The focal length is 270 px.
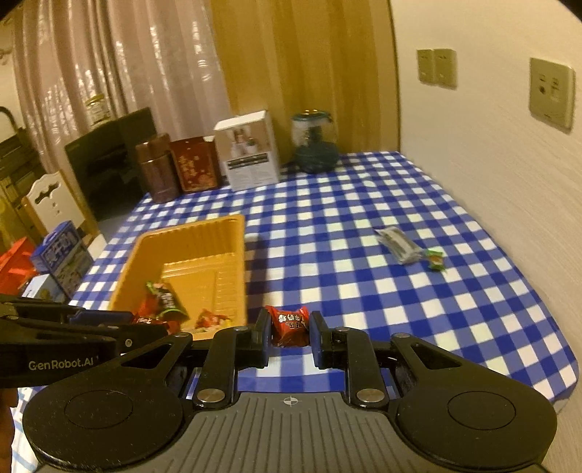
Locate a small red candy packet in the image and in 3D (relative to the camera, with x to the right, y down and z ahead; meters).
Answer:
(289, 324), at (0.000, 0.036, 0.133)

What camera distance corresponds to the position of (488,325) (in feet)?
0.914

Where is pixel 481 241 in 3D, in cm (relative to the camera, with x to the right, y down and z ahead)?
(34.8, -2.1, 40.6)

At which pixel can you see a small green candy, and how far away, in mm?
(435, 259), 377 mm

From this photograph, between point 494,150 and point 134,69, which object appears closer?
point 494,150

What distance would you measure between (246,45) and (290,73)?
15.3 centimetres

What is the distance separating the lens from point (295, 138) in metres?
0.681

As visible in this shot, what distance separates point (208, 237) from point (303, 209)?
0.211 meters

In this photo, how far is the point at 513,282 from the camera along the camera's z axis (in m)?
0.318

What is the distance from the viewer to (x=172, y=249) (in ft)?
1.608

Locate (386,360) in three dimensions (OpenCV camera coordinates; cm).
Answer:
(3.3, 3.6, 8.2)

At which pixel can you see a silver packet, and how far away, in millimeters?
(397, 242), 414 millimeters

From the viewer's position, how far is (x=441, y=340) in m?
0.284

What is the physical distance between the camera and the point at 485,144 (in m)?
0.373

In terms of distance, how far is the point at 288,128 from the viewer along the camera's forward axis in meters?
0.749

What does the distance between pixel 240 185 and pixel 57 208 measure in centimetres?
123.1

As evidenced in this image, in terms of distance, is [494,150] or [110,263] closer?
[494,150]

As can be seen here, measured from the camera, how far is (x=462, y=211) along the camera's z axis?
1.570ft

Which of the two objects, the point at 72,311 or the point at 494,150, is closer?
the point at 72,311

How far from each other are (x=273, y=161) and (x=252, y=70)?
283mm

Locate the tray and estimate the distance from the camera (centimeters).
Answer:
(146, 247), 46.7 centimeters
